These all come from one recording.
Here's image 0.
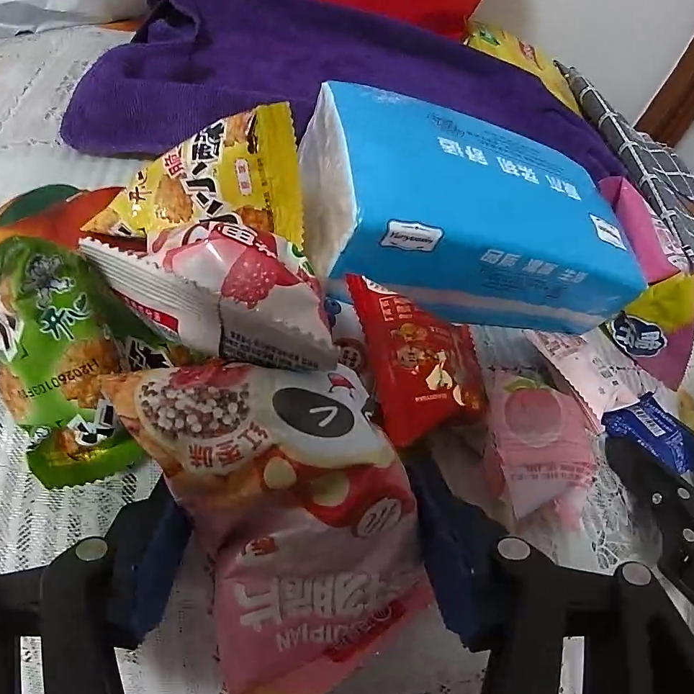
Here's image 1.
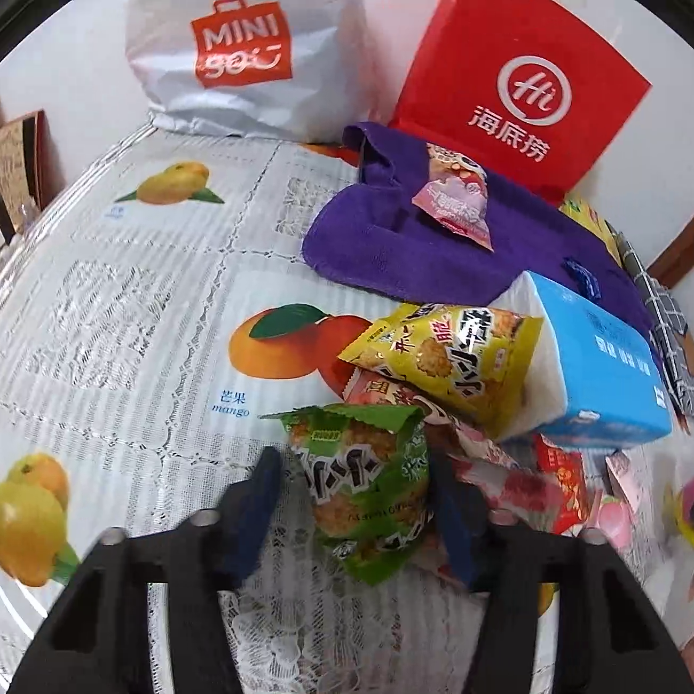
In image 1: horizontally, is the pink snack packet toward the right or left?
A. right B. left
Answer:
A. right
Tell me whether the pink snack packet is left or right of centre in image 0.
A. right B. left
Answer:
B. left
